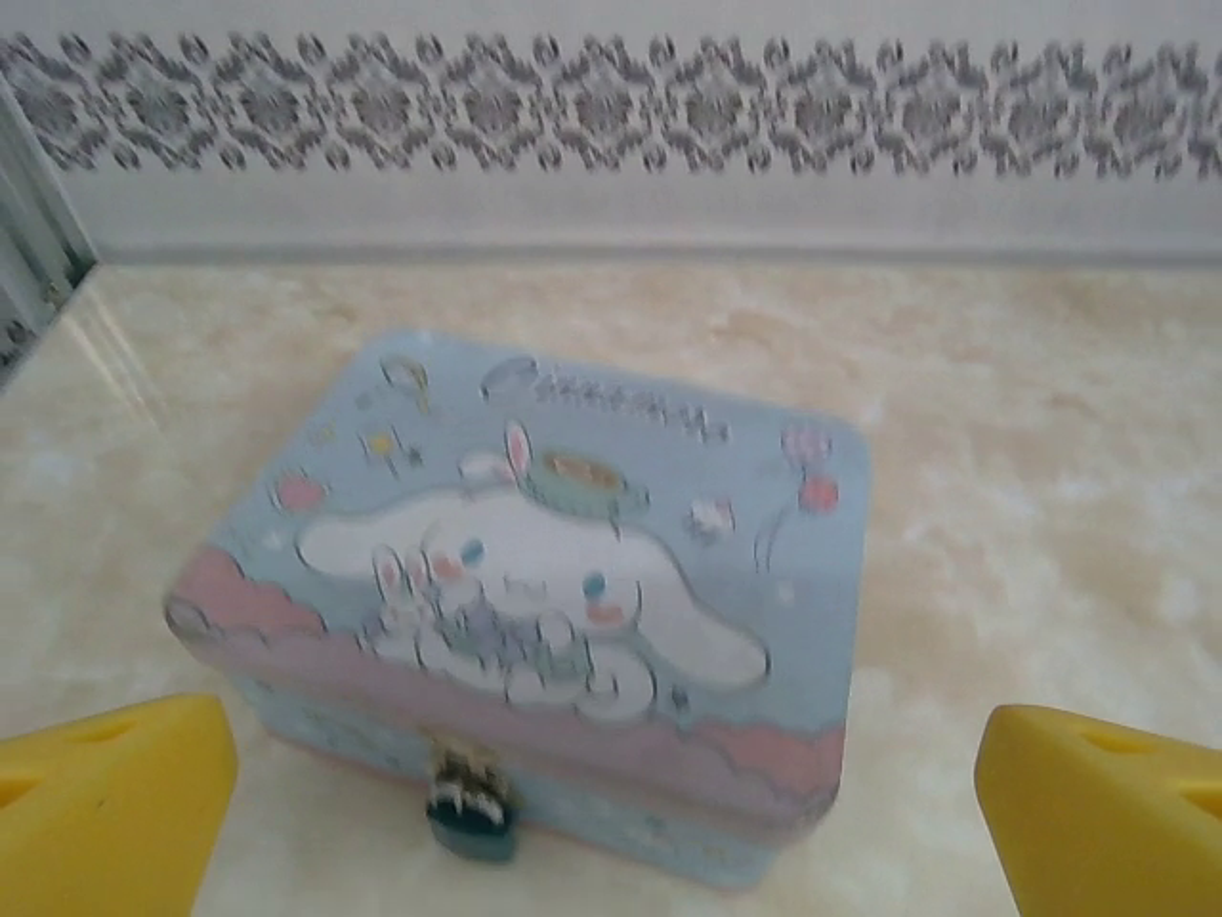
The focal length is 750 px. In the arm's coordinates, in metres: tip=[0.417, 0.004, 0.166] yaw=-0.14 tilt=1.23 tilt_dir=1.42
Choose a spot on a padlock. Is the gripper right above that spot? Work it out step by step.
Padlock: pixel (474, 807)
Going straight down, the gripper lands: below the picture
Error right in the picture ≈ -0.030 m
Error up in the picture ≈ 0.033 m
Picture right, in the arm's axes = (cos(yaw), sin(yaw)) = (cos(-0.14), sin(-0.14)) = (0.990, -0.140)
Picture up, in the arm's axes = (-sin(yaw), cos(yaw)) = (0.140, 0.990)
Move = error right × picture right + error up × picture up = -0.030 × (0.990, -0.140) + 0.033 × (0.140, 0.990) = (-0.025, 0.037) m
New position = tip + move = (0.417, 0.004) + (-0.025, 0.037) = (0.392, 0.041) m
Distance to move = √((-0.025)² + 0.037²) = 0.045 m
Lined up (within 0.02 m)? 0.045 ≥ 0.02, so no
